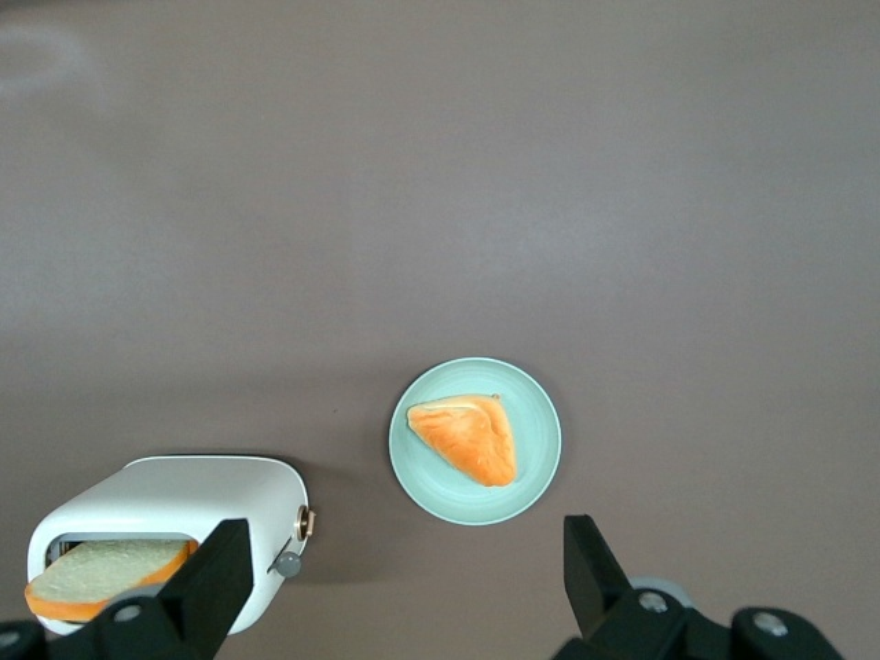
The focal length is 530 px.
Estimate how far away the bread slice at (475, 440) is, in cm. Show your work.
True size ≈ 9.2 cm
Opposite edges: (433, 448), (512, 435)
Size in pixels = sqrt((512 - 433)^2 + (448 - 435)^2) = 80 px
Depth = focal length * true size / size in pixels = 530 * 9.2 / 80 = 61.0 cm
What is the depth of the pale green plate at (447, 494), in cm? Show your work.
True size ≈ 20.0 cm
Opposite edges: (389, 441), (560, 441)
Size in pixels = 560 - 389 = 171 px
Depth = focal length * true size / size in pixels = 530 * 20.0 / 171 = 62.0 cm
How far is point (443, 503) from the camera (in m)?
0.632
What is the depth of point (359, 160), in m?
0.613
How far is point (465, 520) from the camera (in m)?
0.628
